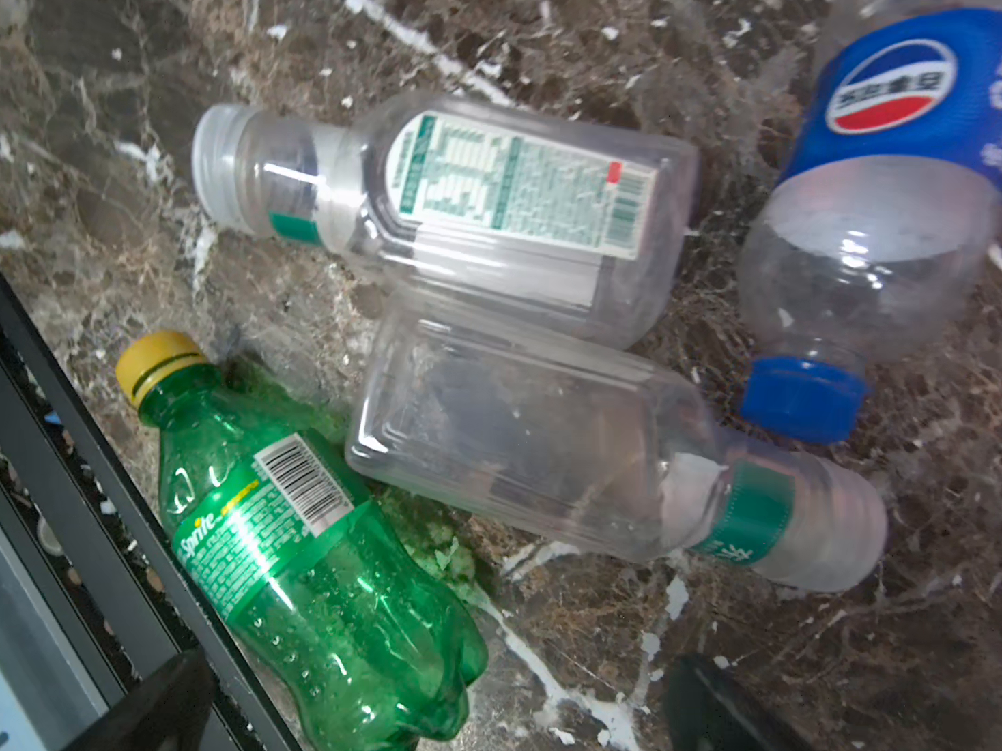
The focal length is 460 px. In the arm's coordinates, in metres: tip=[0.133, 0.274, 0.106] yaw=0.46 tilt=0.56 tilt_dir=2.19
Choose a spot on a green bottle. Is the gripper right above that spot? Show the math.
Green bottle: pixel (310, 552)
Where the gripper would land: (445, 596)
Offset right in the image ≈ -0.039 m
Offset up in the image ≈ 0.016 m
Image right, in the arm's axes = (cos(yaw), sin(yaw)) = (cos(0.46), sin(0.46)) = (0.896, 0.444)
Image up, in the arm's axes = (-sin(yaw), cos(yaw)) = (-0.444, 0.896)
Move = offset right × image right + offset up × image up = -0.039 × (0.896, 0.444) + 0.016 × (-0.444, 0.896) = (-0.042, -0.003) m
Target = tip + move = (0.133, 0.274) + (-0.042, -0.003) = (0.091, 0.271) m
Length of the move = √((-0.042)² + (-0.003)²) = 0.042 m
Lined up (within 0.02 m)? 0.042 ≥ 0.02, so no
